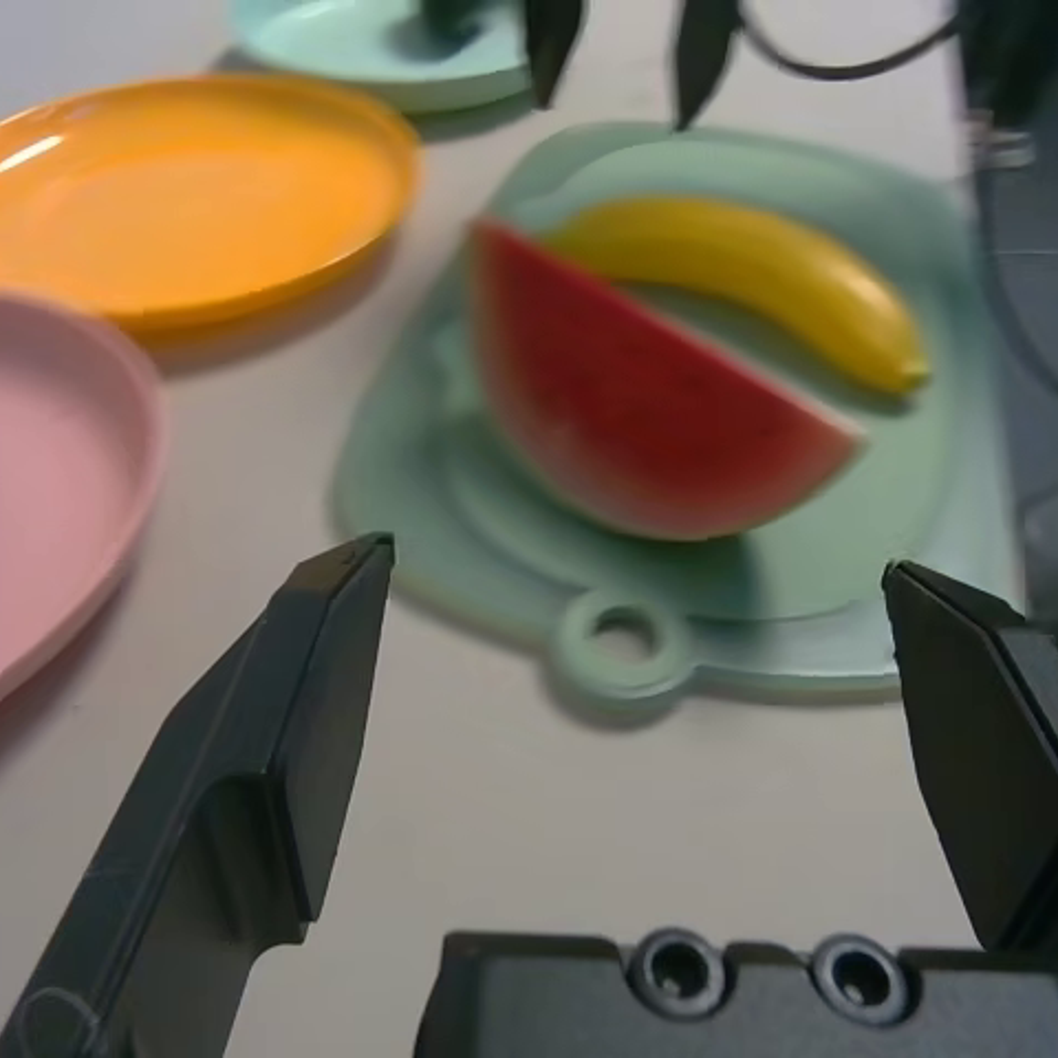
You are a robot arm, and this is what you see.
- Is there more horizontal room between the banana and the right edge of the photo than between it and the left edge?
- no
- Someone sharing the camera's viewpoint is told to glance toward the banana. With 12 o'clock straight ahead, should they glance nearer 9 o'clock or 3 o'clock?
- 3 o'clock
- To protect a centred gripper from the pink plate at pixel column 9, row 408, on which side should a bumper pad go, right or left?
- left
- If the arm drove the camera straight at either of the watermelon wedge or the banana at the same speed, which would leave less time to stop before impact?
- the watermelon wedge
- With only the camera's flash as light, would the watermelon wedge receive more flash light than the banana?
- yes
